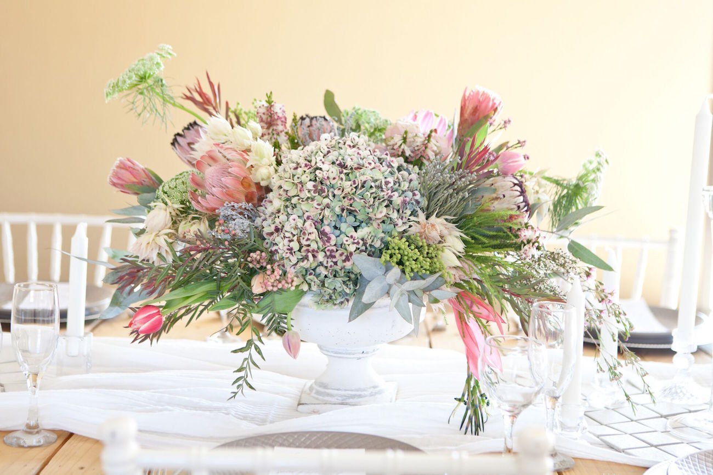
Operator: length the wine glass at pixel (x=33, y=350) please
Answer in metres. Tell me briefly.
Robot: About 0.21 metres.
Operator: From this photo, how wide is the textured white ceramic urn at pixel (x=348, y=354) in metres? Tell me briefly.
Robot: About 0.16 metres across.
Operator: Let me know whether the wine glass at pixel (x=33, y=350) exceeds 0.1 metres in width. Answer yes or no.
Robot: no
Operator: For my lab report, what is the width of the blue green hydrangea bloom at pixel (x=337, y=211) in metres? Tell me briefly.
Robot: About 0.19 metres across.
Operator: the depth at the dark charger plate at pixel (x=660, y=337) in metres? Tell me briefly.
Robot: It's 1.87 metres away.
